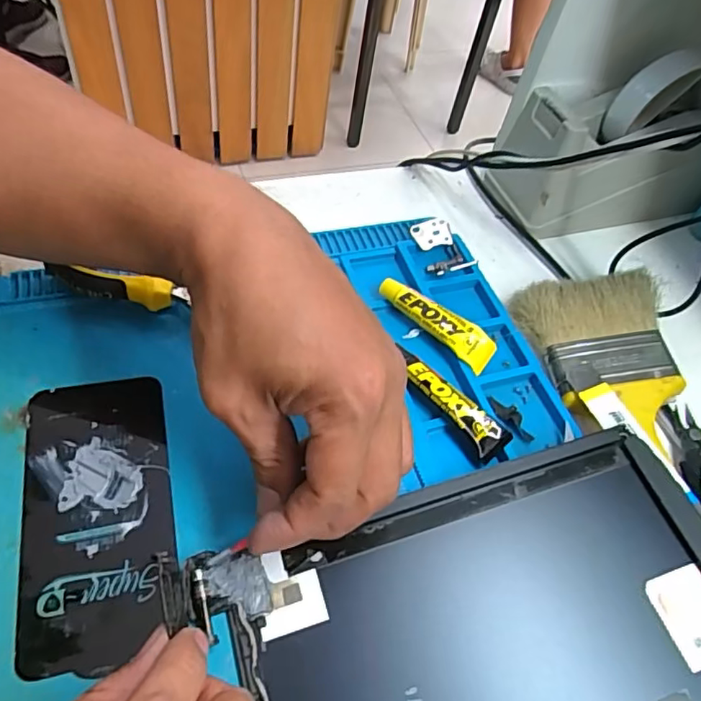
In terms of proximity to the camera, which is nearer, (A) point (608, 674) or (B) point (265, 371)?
(B) point (265, 371)

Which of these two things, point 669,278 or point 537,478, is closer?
point 537,478

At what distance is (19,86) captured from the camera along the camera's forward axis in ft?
0.834

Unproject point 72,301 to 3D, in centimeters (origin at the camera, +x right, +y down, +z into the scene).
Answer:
(-17.1, -3.0, 35.3)

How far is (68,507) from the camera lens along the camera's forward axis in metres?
0.281

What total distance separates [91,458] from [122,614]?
0.080 metres

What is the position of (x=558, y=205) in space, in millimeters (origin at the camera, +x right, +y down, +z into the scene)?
(155, -108, 427)

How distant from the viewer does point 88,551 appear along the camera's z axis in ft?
0.890

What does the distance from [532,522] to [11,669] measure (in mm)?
244

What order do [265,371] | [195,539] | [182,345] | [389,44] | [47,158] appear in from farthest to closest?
[389,44], [182,345], [195,539], [47,158], [265,371]

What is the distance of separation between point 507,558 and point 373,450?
0.327 feet

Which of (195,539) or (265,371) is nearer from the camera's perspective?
(265,371)

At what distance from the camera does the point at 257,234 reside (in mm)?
231

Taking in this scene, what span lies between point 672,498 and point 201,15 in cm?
149.9

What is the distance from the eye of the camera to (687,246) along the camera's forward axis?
1.484 feet

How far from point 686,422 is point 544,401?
86 millimetres

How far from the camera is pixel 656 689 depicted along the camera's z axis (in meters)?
0.254

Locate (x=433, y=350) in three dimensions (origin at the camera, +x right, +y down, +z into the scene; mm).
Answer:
(53, 0, 364)

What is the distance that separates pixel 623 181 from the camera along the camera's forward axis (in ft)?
1.421

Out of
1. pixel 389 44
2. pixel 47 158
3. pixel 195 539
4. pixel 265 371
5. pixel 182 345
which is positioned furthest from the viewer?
pixel 389 44

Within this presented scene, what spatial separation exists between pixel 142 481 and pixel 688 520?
28.3 cm

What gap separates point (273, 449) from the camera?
246mm

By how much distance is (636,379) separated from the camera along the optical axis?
34.6 cm
